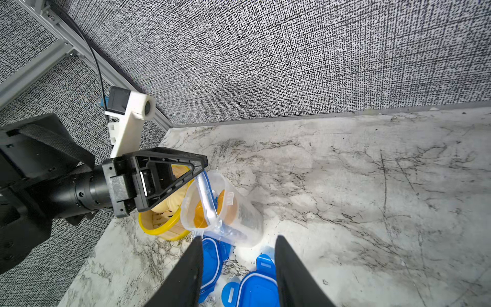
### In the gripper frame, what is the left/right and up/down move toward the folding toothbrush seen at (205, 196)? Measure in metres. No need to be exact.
The sideways and vertical offset from the gripper's axis to the folding toothbrush seen at (205, 196) is 0.05 meters to the left and 0.06 meters down.

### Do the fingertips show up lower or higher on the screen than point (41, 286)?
The fingertips are higher in the 2D image.

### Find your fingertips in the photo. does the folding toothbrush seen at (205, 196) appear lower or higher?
The folding toothbrush seen at (205, 196) is higher in the photo.

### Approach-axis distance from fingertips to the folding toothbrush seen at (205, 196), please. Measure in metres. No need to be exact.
In the gripper's forward direction, the gap from the tips to the folding toothbrush seen at (205, 196) measures 0.11 meters.

